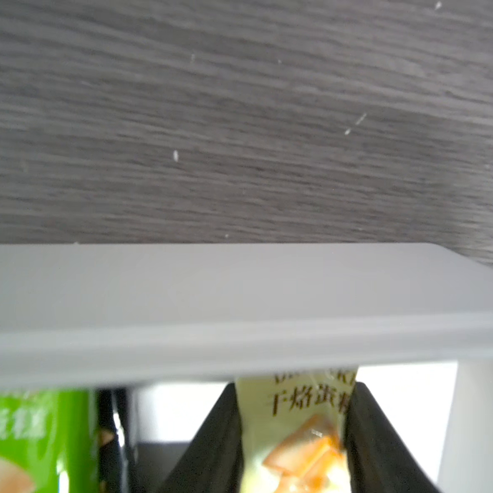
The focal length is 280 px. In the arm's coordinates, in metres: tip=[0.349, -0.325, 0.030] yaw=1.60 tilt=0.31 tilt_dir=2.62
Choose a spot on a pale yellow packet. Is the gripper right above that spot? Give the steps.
Pale yellow packet: pixel (292, 405)
Spot straight below the gripper: (286, 402)
Offset right in the image ≈ -0.002 m
Offset up in the image ≈ 0.015 m
Image right, in the arm's axes = (cos(yaw), sin(yaw)) = (cos(1.60), sin(1.60)) = (-0.029, 1.000)
Image up, in the arm's axes = (-sin(yaw), cos(yaw)) = (-1.000, -0.029)
Move = offset right · image right + offset up · image up = -0.002 · (-0.029, 1.000) + 0.015 · (-1.000, -0.029) = (-0.015, -0.002) m
Target = tip + move = (0.349, -0.325) + (-0.015, -0.002) = (0.334, -0.327) m
Length of the move = √((-0.015)² + (-0.002)²) = 0.015 m
Lined up (within 0.02 m)? 0.015 < 0.02, so yes
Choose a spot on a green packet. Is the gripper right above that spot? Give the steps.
Green packet: pixel (3, 446)
Spot straight below the gripper: (286, 402)
Offset right in the image ≈ -0.068 m
Offset up in the image ≈ 0.014 m (as if seen from straight overhead; perspective puts the point's pixel below the landing spot)
Image right, in the arm's axes = (cos(yaw), sin(yaw)) = (cos(1.60), sin(1.60)) = (-0.029, 1.000)
Image up, in the arm's axes = (-sin(yaw), cos(yaw)) = (-1.000, -0.029)
Move = offset right · image right + offset up · image up = -0.068 · (-0.029, 1.000) + 0.014 · (-1.000, -0.029) = (-0.012, -0.068) m
Target = tip + move = (0.349, -0.325) + (-0.012, -0.068) = (0.337, -0.393) m
Length of the move = √((-0.012)² + (-0.068)²) = 0.069 m
Lined up (within 0.02 m)? 0.069 ≥ 0.02, so no
